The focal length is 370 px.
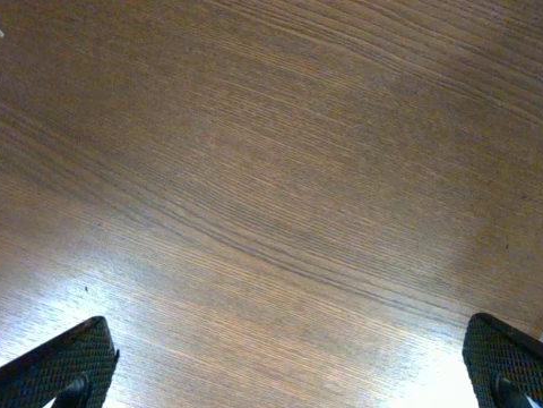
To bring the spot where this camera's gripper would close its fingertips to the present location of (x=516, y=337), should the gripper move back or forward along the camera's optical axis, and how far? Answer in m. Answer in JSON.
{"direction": "back", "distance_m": 0.021}

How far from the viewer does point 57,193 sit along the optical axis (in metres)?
0.30

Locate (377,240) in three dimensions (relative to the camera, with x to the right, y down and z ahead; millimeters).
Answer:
(79, 27, 269)

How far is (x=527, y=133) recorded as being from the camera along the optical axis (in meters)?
0.24

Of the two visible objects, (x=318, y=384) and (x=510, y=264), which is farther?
(x=318, y=384)

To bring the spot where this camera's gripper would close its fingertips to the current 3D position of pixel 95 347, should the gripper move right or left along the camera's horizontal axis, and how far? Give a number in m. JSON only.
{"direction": "left", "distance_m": 0.047}

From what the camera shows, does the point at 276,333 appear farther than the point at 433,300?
Yes

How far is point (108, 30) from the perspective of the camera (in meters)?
0.26

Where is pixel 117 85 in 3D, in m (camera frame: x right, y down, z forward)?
(-0.111, -0.085, 0.270)

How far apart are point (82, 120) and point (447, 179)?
0.885ft

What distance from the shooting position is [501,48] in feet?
0.75

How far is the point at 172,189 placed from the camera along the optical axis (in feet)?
0.93

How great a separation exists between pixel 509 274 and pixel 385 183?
0.382ft

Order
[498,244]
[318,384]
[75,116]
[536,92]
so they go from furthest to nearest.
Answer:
[318,384]
[75,116]
[498,244]
[536,92]

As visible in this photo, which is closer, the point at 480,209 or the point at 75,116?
the point at 480,209

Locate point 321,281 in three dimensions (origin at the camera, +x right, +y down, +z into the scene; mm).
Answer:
(39, 60, 282)

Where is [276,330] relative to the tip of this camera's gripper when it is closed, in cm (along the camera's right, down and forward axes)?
(0.0, 6.8, 20.1)

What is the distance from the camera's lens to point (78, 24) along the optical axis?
10.42 inches

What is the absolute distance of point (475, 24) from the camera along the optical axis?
22.8cm

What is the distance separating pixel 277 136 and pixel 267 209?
0.05m

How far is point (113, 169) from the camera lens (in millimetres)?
285

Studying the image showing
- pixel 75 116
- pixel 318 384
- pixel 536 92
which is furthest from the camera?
pixel 318 384

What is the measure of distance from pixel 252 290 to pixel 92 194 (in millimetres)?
145

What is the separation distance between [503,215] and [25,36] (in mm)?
366

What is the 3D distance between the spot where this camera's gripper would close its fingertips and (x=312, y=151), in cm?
18.2

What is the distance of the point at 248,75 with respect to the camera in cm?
25.6
